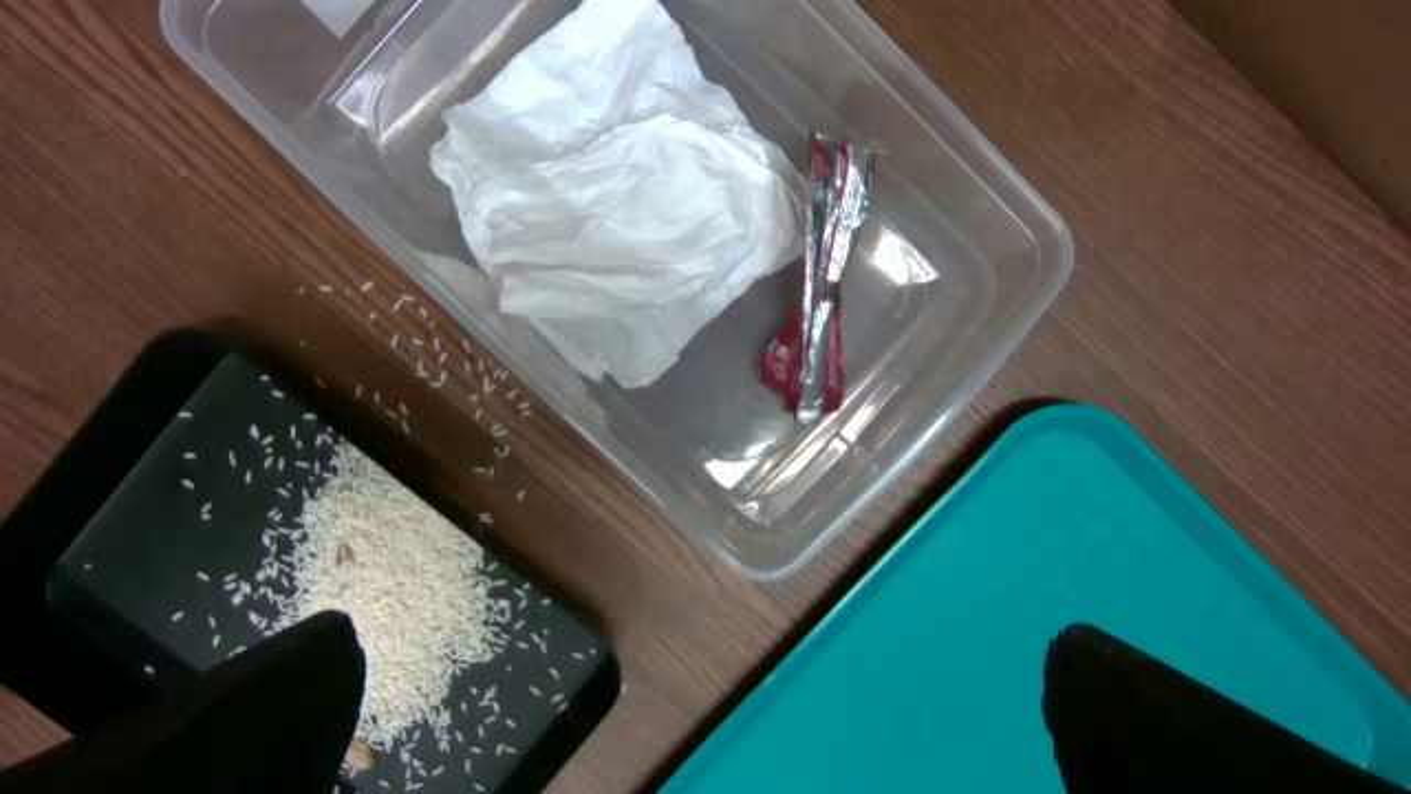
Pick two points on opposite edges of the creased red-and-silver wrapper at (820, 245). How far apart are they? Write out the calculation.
Physical span: about 12.3 cm
Opposite edges: (797, 417), (834, 146)
Apparent span = sqrt((834 - 797)^2 + (417 - 146)^2) = 274 px
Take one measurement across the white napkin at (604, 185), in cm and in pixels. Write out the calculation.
Physical span: about 15.6 cm
Opposite edges: (506, 66), (712, 316)
Apparent span = sqrt((712 - 506)^2 + (316 - 66)^2) = 324 px
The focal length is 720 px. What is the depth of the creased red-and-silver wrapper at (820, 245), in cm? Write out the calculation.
Depth = focal length * physical span / apparent span = 720 * 12.3 / 274 = 32.3 cm
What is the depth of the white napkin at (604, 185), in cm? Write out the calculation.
Depth = focal length * physical span / apparent span = 720 * 15.6 / 324 = 34.7 cm
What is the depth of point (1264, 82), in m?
0.381
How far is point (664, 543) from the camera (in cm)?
37.4
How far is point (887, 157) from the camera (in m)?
0.343
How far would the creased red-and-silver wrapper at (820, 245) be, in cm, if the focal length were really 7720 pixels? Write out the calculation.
Depth = focal length * physical span / apparent span = 7720 * 12.3 / 274 = 346.6 cm
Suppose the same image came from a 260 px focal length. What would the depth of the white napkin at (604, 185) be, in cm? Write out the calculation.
Depth = focal length * physical span / apparent span = 260 * 15.6 / 324 = 12.5 cm
